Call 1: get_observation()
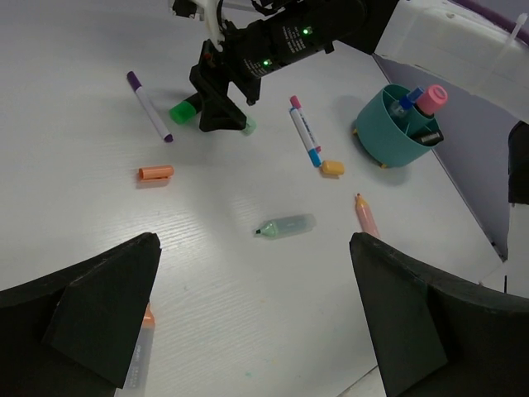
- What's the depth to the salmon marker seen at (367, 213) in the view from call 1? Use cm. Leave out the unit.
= 55.0
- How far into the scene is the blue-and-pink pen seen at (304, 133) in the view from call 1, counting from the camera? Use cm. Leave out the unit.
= 57.3
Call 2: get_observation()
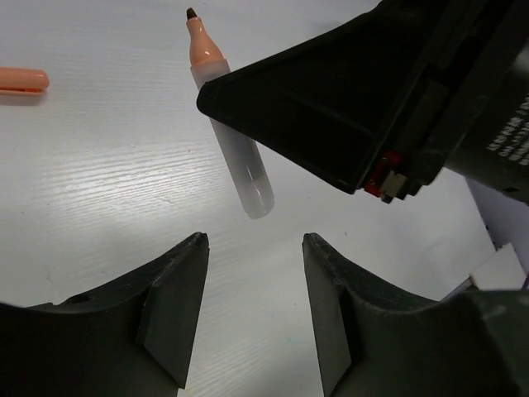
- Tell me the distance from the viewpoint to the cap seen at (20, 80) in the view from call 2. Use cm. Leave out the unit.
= 23.3
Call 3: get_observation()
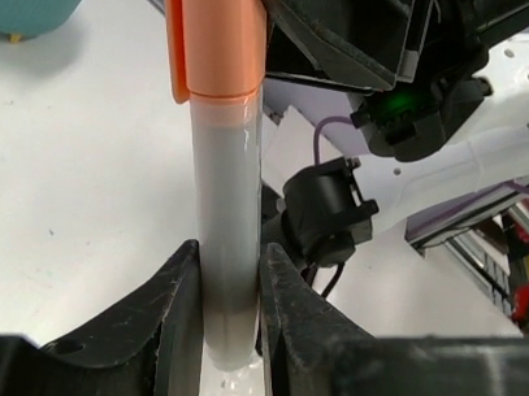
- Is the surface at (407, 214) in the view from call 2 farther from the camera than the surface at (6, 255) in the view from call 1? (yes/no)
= Yes
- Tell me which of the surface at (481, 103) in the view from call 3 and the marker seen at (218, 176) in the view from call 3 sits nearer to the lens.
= marker seen at (218, 176) in the view from call 3
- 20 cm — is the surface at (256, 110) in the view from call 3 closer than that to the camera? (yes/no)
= Yes
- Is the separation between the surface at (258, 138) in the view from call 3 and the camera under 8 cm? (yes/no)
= No
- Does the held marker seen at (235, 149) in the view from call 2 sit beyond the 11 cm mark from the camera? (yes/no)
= Yes
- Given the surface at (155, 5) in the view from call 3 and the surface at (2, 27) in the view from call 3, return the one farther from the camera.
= surface at (155, 5) in the view from call 3
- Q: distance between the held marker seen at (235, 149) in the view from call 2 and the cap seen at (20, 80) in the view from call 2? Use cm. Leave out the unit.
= 19.2
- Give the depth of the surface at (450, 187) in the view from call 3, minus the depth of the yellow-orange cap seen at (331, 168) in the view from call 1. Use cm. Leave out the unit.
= -9.6
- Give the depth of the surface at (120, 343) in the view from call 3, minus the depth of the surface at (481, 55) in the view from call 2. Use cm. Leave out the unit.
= -2.5
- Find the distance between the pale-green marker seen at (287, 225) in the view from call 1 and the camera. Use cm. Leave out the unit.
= 46.4
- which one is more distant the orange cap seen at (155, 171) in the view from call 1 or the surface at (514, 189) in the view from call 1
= orange cap seen at (155, 171) in the view from call 1
